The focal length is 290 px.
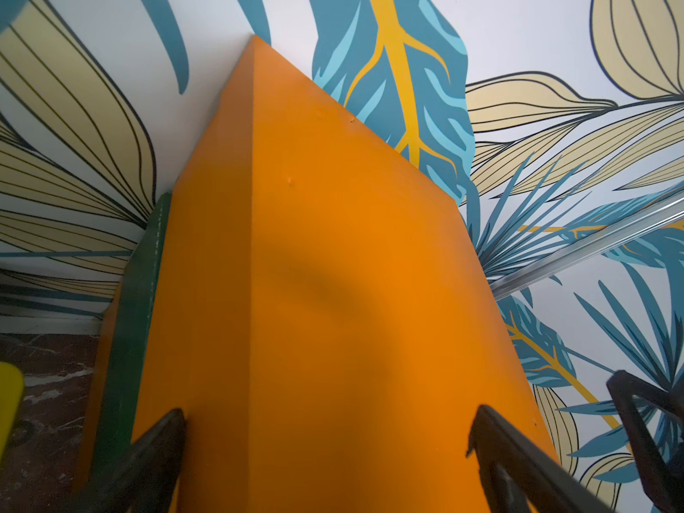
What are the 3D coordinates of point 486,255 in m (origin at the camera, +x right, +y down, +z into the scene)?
(0.271, -0.001, 0.558)

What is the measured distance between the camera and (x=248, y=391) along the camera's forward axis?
0.256 feet

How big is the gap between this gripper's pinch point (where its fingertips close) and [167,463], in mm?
49

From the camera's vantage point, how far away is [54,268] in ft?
0.886

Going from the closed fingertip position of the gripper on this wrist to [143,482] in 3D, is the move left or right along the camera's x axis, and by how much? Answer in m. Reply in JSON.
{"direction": "left", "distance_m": 0.046}

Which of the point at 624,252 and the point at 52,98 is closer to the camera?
the point at 52,98

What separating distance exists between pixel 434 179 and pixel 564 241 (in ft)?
1.401

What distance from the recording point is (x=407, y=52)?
0.206 meters

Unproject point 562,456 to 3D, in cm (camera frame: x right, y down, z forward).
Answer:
(42.3, 36.1, 57.6)

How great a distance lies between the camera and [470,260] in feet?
0.949

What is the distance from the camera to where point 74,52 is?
5.89 inches

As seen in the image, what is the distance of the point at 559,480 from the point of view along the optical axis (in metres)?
0.067

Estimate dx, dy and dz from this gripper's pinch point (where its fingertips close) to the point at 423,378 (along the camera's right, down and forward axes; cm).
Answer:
(4.4, 0.6, 4.9)

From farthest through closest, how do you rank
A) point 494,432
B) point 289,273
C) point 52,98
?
point 52,98, point 289,273, point 494,432

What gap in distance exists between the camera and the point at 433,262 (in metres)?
0.223

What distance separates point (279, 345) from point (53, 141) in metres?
0.217

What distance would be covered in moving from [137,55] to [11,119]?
0.291ft

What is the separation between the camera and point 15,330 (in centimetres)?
29.1

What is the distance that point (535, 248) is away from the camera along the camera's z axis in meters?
0.585

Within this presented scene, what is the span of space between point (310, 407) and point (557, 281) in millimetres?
717

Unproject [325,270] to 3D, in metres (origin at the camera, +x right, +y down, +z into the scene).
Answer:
(-0.008, 0.006, 0.125)

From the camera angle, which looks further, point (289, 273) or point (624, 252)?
point (624, 252)

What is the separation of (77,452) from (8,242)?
209mm

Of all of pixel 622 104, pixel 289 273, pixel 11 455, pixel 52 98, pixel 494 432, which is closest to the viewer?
pixel 494 432

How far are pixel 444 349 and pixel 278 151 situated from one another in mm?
140

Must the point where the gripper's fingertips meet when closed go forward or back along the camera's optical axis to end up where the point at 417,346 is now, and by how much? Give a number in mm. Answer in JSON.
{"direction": "forward", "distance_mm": 58}

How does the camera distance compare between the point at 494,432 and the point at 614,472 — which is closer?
the point at 494,432
